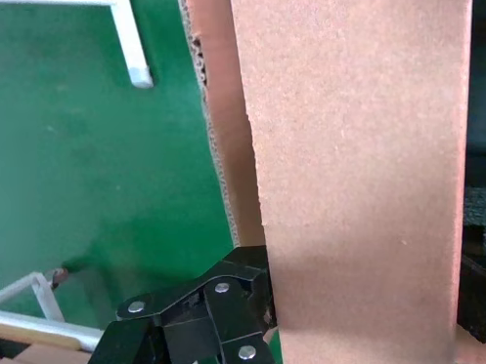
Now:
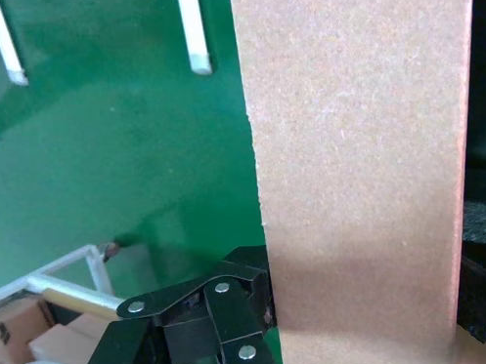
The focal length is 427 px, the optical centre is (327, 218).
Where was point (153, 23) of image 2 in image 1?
[86, 39]
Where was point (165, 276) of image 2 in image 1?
[120, 298]
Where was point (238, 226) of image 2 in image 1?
[192, 244]
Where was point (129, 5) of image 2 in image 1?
[60, 20]
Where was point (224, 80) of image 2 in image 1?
[167, 93]
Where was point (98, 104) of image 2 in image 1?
[33, 125]
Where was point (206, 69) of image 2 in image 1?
[147, 83]
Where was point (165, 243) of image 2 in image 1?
[118, 265]
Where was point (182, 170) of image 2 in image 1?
[129, 186]
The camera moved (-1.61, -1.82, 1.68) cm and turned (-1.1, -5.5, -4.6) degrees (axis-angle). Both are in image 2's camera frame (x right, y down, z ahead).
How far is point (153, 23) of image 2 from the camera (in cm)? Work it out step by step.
Same point in image 1: (86, 39)
Lens distortion: small
Without the rotation = (86, 39) rotated by (1.1, 5.5, 4.6) degrees = (150, 21)
Parallax in x = 150 - 153 = -3 px, too small to triangulate
Estimated depth ~ 132.8 cm
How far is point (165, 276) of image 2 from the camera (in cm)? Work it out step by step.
Same point in image 1: (120, 298)
Lens distortion: small
Without the rotation = (120, 298) rotated by (1.1, 5.5, 4.6) degrees = (164, 272)
Parallax in y = 272 - 276 = -4 px, too small to triangulate
Estimated depth ~ 199.1 cm
